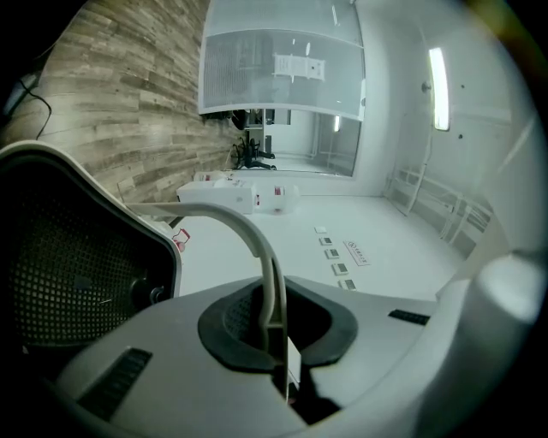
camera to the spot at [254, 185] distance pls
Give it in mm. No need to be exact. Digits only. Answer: 1253
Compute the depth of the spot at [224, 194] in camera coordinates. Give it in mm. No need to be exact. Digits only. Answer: 1166
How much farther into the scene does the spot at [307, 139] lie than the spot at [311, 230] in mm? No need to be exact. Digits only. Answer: 3675
